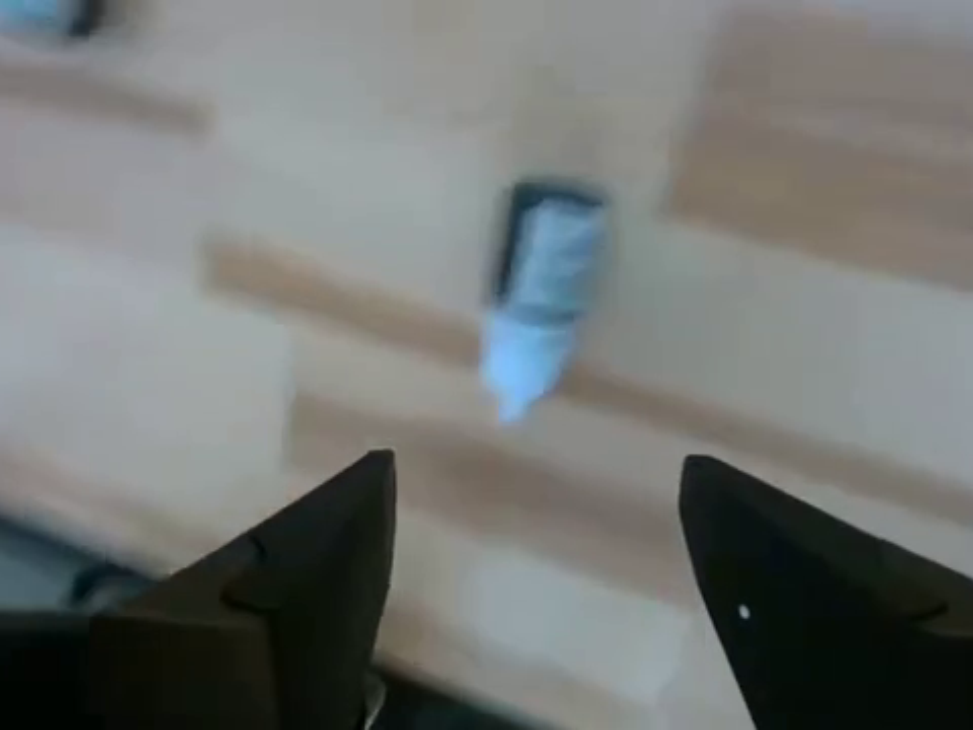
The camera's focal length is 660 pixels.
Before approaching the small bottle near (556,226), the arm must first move 0.3 centimetres to the right and 3.7 centimetres up.
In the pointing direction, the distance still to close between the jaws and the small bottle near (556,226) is 2.8 centimetres.
